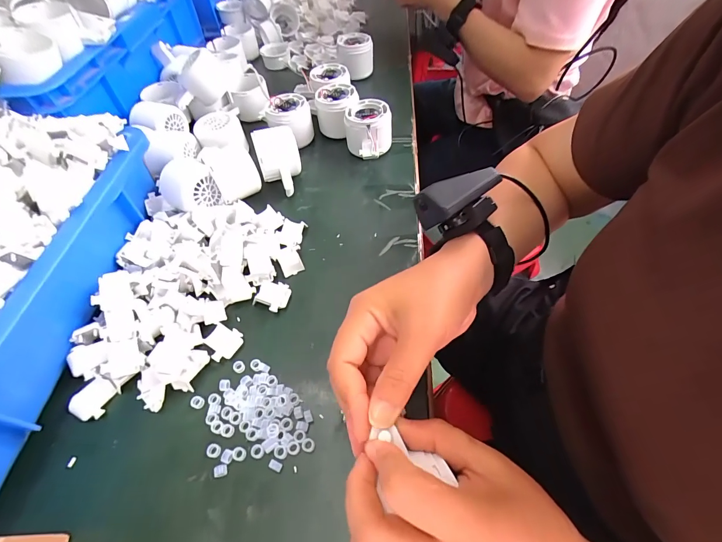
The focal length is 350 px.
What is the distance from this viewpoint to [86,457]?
0.852ft

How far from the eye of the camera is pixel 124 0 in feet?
1.492

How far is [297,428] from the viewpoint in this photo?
0.852 feet

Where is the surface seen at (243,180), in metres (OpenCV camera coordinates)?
(-0.138, -0.105, 0.405)

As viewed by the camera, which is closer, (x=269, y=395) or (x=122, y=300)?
(x=269, y=395)

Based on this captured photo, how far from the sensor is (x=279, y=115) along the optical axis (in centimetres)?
43.6

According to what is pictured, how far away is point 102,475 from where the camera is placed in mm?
253

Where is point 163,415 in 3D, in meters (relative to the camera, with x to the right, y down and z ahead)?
(-0.156, 0.114, 0.272)

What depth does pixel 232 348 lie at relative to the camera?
299mm

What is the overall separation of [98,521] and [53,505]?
0.037m

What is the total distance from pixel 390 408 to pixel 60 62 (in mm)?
483

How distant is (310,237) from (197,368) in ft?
0.552

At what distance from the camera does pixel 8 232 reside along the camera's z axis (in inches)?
10.86

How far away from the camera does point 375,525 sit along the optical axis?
0.157m

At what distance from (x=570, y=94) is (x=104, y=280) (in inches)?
33.73

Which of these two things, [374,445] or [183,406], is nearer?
[374,445]

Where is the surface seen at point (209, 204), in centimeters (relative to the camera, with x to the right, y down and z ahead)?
(-16.8, -7.4, 38.5)

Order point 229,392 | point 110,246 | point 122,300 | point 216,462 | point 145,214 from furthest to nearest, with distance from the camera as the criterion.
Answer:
point 145,214 > point 110,246 > point 122,300 > point 229,392 > point 216,462

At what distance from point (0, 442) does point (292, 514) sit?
20.7cm

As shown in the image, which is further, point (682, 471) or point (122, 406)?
point (122, 406)

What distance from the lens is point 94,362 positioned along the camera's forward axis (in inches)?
11.41

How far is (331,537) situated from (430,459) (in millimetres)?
90

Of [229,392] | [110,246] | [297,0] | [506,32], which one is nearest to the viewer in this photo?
[229,392]
